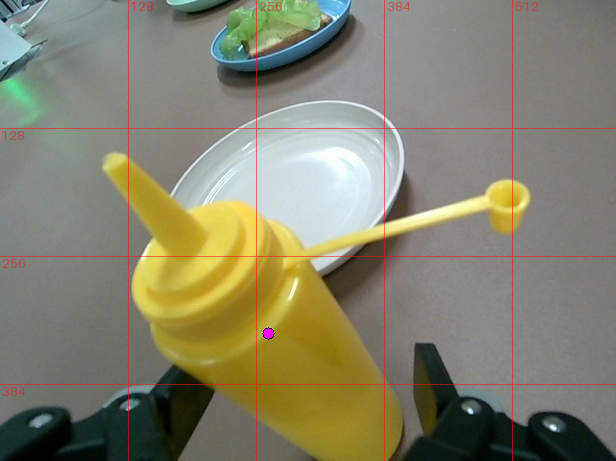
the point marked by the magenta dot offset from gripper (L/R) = 0.008m to the left
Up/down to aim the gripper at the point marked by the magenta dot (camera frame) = Up
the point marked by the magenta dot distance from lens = 0.100m
